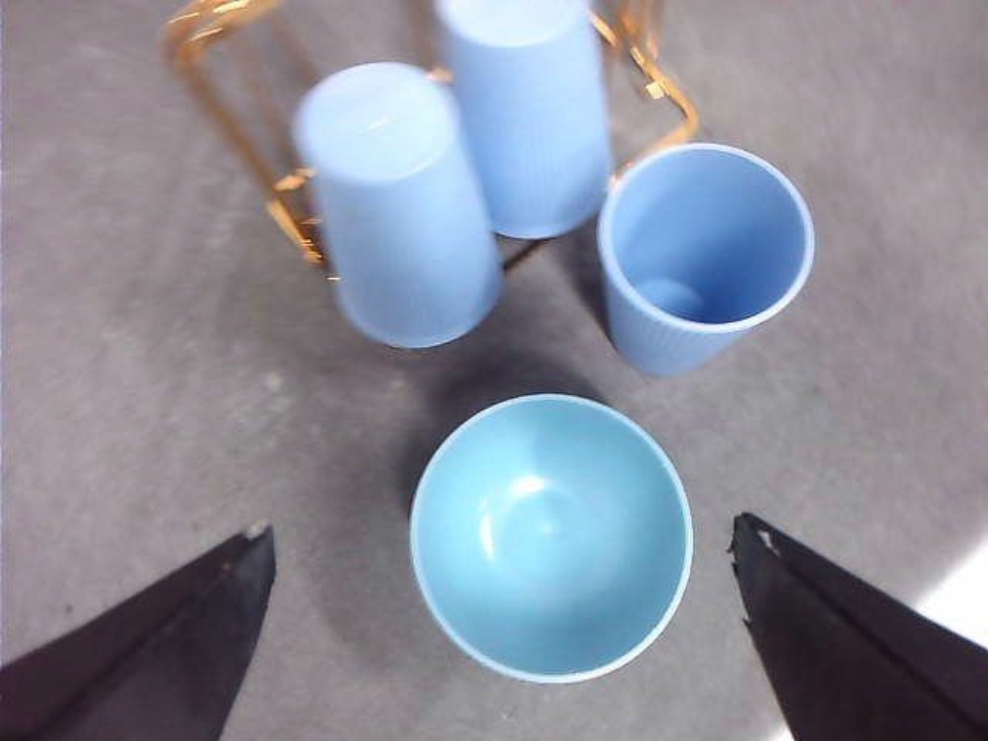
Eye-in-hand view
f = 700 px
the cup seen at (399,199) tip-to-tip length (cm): 13
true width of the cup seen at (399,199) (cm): 7
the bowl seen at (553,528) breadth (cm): 12
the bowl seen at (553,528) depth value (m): 0.35
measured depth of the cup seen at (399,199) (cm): 26
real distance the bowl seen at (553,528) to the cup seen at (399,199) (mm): 180
